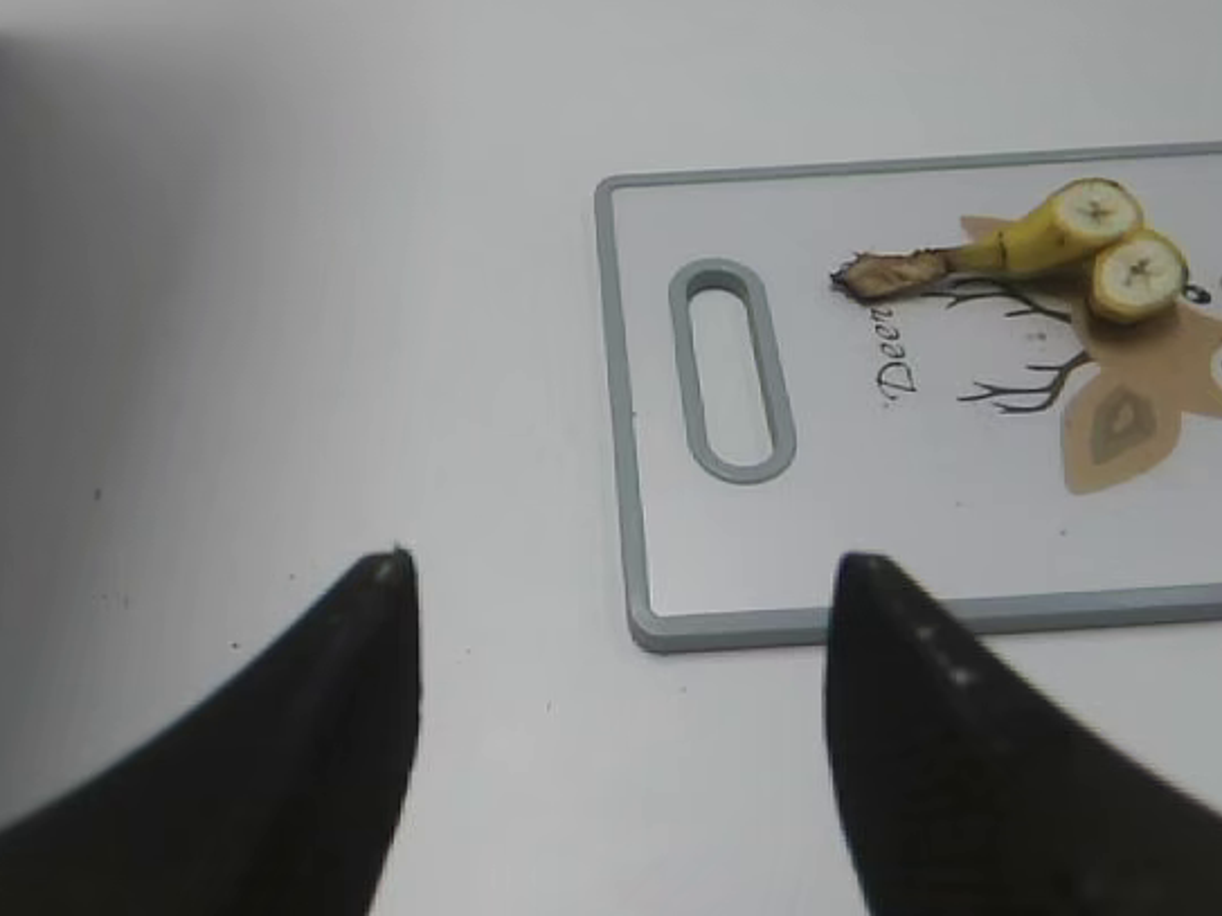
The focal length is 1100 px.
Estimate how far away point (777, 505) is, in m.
0.392
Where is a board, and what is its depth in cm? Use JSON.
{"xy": [1063, 476], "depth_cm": 39.7}
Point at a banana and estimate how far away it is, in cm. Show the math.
Location: (1139, 275)
Endpoints: (1093, 305), (1179, 253)
Size in pixels = √((1179 - 1093)² + (305 - 253)²) = 100 px
Actual size ≈ 3.8 cm
Distance = focal length · actual size / size in pixels = 1100 · 3.8 / 100 = 41.8 cm
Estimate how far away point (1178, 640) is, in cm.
36.3
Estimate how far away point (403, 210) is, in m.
0.501
